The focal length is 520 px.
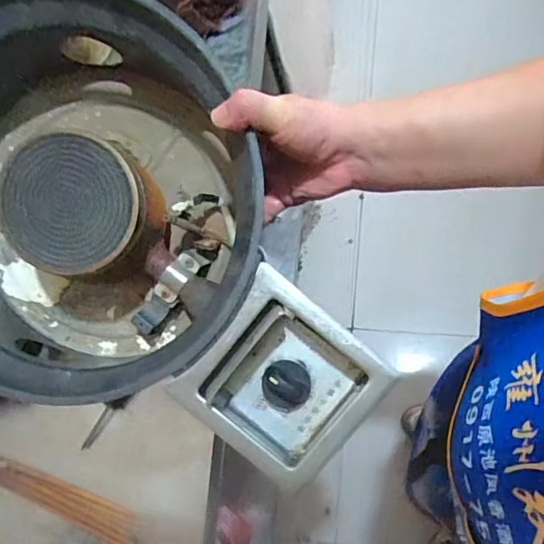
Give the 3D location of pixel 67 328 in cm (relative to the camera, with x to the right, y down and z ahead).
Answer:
(-21.0, 6.5, 55.2)

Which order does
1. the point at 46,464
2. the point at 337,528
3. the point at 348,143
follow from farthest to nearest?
the point at 337,528 → the point at 46,464 → the point at 348,143

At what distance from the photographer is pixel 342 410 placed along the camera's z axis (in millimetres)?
414

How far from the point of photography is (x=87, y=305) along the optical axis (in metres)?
0.55

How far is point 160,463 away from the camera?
700 mm

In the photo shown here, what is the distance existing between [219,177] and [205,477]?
40.7cm

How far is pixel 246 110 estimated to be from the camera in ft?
1.37

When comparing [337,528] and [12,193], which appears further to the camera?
[337,528]

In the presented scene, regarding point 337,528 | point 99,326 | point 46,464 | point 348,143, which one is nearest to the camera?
point 348,143

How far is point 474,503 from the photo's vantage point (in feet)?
1.23

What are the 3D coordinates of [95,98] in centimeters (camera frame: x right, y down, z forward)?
(-17.1, -16.3, 56.1)

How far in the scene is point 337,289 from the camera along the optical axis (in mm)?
1445

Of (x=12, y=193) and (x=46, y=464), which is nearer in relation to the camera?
(x=12, y=193)

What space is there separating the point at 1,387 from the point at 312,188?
0.31m

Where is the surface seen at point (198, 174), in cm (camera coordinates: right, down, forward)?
(-7.0, -8.9, 54.0)

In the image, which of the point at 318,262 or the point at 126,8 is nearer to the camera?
the point at 126,8

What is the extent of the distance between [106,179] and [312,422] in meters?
0.27

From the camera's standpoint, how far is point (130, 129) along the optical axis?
55.5 cm

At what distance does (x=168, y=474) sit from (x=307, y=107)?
1.682 ft

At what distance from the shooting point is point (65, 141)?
46.4cm

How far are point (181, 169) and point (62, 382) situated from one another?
0.23 metres

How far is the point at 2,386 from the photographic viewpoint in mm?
439

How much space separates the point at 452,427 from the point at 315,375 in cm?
12.8
